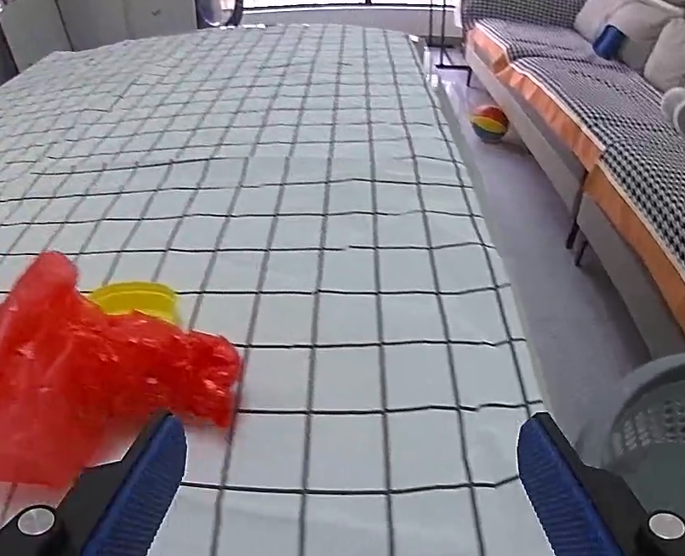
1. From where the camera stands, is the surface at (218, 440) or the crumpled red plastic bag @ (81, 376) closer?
The crumpled red plastic bag @ (81, 376).
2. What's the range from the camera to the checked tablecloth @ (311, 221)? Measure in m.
0.404 m.
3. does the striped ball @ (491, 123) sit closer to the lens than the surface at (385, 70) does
No.
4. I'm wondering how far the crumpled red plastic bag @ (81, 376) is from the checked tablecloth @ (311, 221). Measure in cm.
23.3 cm.
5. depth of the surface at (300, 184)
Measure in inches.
17.6 in.
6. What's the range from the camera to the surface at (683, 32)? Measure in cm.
160.6 cm.
